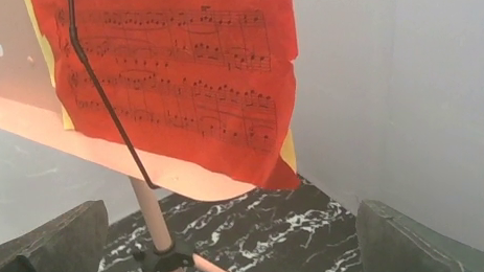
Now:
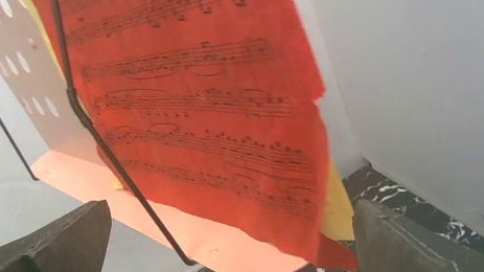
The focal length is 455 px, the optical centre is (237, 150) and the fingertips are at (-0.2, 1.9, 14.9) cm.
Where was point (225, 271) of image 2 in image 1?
[186, 192]
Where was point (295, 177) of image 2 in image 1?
[261, 118]
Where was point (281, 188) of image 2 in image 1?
[247, 127]
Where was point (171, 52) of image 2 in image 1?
[168, 10]
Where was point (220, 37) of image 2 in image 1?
[221, 4]
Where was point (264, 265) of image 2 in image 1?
[218, 190]
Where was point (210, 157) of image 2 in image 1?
[182, 101]
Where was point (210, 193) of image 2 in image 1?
[173, 132]
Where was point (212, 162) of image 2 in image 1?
[183, 106]
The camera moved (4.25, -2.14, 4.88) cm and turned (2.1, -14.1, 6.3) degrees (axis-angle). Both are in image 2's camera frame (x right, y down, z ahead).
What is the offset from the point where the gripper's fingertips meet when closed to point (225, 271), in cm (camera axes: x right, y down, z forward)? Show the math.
Match in image 1: (186, 192)
Lens distortion: small
With the camera's turn undone = (186, 192) rotated by (-2.1, 14.1, -6.3) degrees = (304, 208)
Disparity in x = 304 − 225 = 79 px
Pixels from centre = 304 − 237 = 67 px
Depth = (focal length × move right − pixels from centre × move ahead) / disparity = (455 × 4.25 − 67 × 4.88) / 79 = (1933.75 − 326.96) / 79 = 1606.79 / 79 = 20.3 cm
Right of the camera = (x − centre x) × depth / focal length = (225 − 237) × 20.3 / 455 = -0.5 cm
Down from the camera = (y − centre y) × depth / focal length = (271 − 150) × 20.3 / 455 = 5.4 cm
Offset = (right, down, depth) − fingertips = (-0.5, 5.4, 20.3) − (-0.2, 1.9, 14.9) = (-0.3, 3.5, 5.4) cm
Between the fingers? no
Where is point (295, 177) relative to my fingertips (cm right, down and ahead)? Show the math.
Match in image 1: (261, 118)
Lens distortion: small
With the camera's turn undone = (261, 118) rotated by (-2.1, 14.1, -6.3) degrees = (374, 125)
Disparity in x = 374 − 295 = 79 px
Pixels from centre = 374 − 237 = 137 px
Depth = (focal length × move right − pixels from centre × move ahead) / disparity = (455 × 4.25 − 137 × 4.88) / 79 = (1933.75 − 668.56) / 79 = 1265.19 / 79 = 16.0 cm
Right of the camera = (x − centre x) × depth / focal length = (295 − 237) × 16.0 / 455 = 2.0 cm
Down from the camera = (y − centre y) × depth / focal length = (177 − 150) × 16.0 / 455 = 0.9 cm
Offset = (right, down, depth) − fingertips = (2.0, 0.9, 16.0) − (-0.2, 1.9, 14.9) = (2.2, -1.0, 1.1) cm
Between the fingers? maybe
